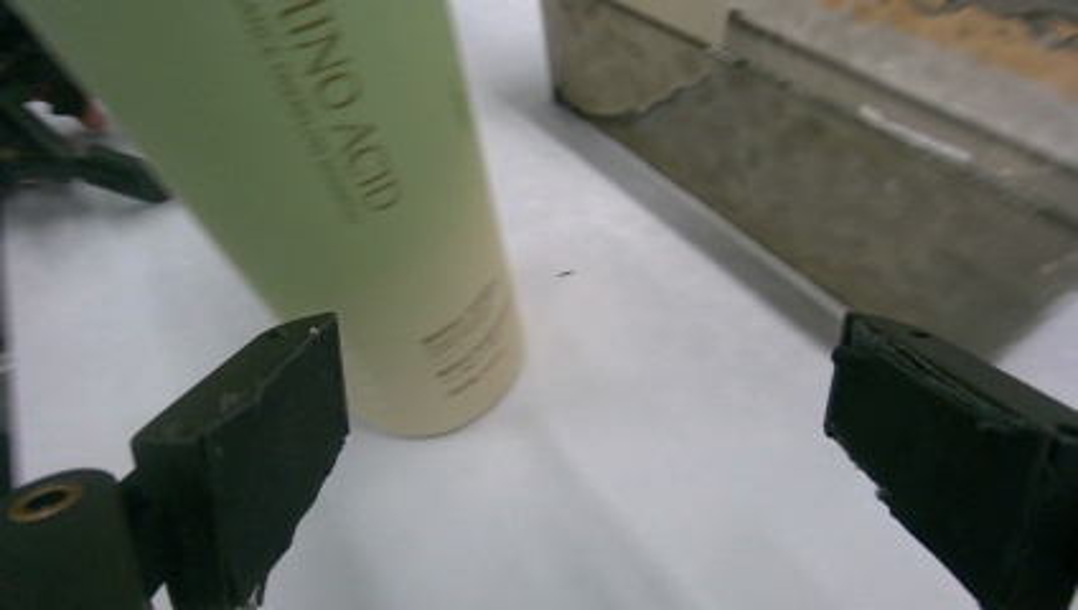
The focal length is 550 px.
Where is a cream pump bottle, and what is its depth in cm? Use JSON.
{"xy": [286, 102], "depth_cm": 9.9}
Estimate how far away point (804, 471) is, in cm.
18.6
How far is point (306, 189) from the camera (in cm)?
11.2
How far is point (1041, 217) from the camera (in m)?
0.140
